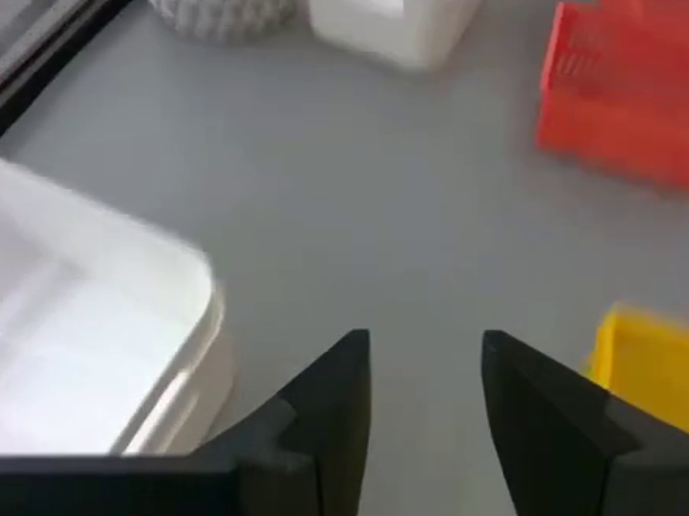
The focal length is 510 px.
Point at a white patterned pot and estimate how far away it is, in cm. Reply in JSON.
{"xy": [224, 8], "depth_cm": 39.5}
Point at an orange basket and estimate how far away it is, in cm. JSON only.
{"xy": [650, 102], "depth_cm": 42.4}
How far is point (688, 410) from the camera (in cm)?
29.5
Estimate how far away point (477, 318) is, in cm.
34.0
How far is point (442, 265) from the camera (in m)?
0.358
